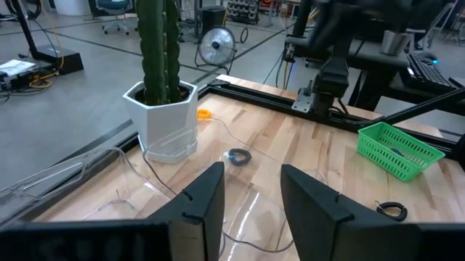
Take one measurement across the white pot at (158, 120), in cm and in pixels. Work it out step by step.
Real span: about 12.4 cm
Opposite edges: (133, 122), (196, 122)
Span in pixels = 196 - 133 = 63 px
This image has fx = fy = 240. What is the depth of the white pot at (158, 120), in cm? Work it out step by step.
Depth = focal length * real span / span in pixels = 240 * 12.4 / 63 = 47.2 cm
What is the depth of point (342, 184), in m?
0.490
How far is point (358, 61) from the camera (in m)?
0.893
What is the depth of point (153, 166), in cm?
48.7
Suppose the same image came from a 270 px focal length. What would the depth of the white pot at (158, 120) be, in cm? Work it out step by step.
Depth = focal length * real span / span in pixels = 270 * 12.4 / 63 = 53.1 cm
